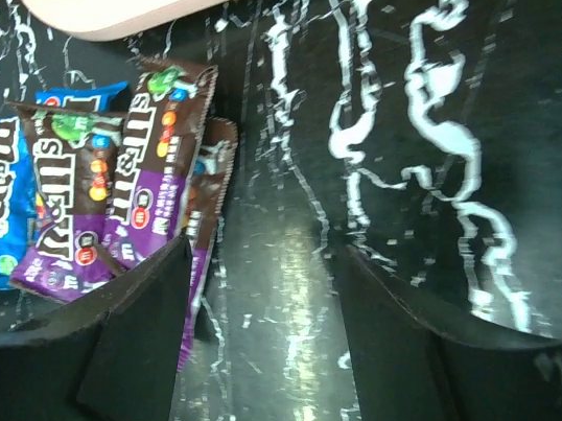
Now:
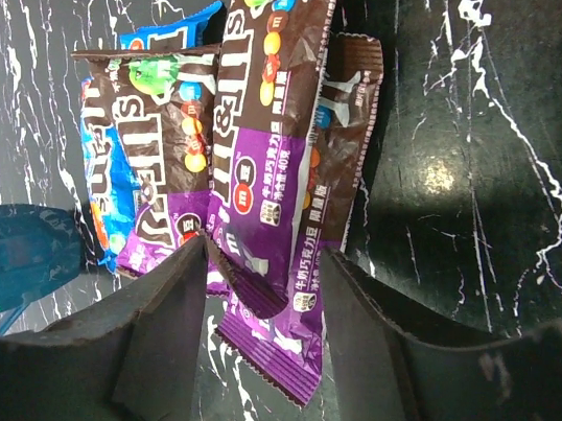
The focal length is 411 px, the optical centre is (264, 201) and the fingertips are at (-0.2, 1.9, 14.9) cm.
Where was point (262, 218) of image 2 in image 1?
[154, 230]
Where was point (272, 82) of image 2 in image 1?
[167, 142]
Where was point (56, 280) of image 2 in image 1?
out of view
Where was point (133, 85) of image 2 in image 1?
[54, 131]
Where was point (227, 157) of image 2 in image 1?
[128, 189]
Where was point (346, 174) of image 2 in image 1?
[211, 204]
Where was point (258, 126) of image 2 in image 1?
[155, 169]
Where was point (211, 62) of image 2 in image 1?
[118, 123]
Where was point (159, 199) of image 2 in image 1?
[65, 218]
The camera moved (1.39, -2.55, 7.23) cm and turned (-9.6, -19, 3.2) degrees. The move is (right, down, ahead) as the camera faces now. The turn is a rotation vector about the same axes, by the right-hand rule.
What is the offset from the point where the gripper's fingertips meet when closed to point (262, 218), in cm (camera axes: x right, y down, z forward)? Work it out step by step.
Match in image 1: (154, 230)
Lens distortion: small
With the camera's turn undone = (154, 230) rotated by (9.6, 19, -3.2) degrees = (293, 163)
Shift in y = 163 - 218 = -55 px
Pixels from centre = 163 - 201 = -38 px
Depth = (focal length * move down - pixels from centre * move ahead) / shift = (411 * (-2.55) - (-38) * 7.23) / (-55) = (-1048.05 - (-274.74)) / (-55) = -773.31 / (-55) = 14.1 cm
Right of the camera = (x - centre x) * depth / focal length = (262 - 264) * 14.1 / 411 = -0.1 cm
Down from the camera = (y - centre y) * depth / focal length = (218 - 201) * 14.1 / 411 = 0.6 cm
From the fingertips = (right, down, depth) - fingertips = (-0.1, 0.6, 14.1) - (-0.2, 1.9, 14.9) = (0.1, -1.3, -0.8) cm
Would the fingertips close on that exact spot? maybe
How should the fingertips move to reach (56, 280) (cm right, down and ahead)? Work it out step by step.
Match in image 1: out of view, so can't triangulate
Depth ≈ 31.3 cm
Right of the camera ≈ -16.0 cm
Down from the camera ≈ 6.0 cm
From the fingertips = (right, down, depth) - fingertips = (-16.0, 6.0, 31.3) - (-0.2, 1.9, 14.9) = (-15.8, 4.1, 16.4) cm
Would the fingertips close on that exact spot? no
